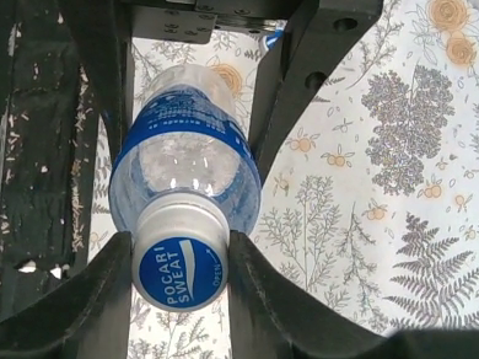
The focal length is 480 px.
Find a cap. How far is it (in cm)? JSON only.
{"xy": [182, 232], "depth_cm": 13.8}
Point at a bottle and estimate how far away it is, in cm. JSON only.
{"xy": [184, 180], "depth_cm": 17.0}
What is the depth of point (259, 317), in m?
0.084
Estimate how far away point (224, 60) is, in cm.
46.6
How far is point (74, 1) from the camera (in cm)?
16.2
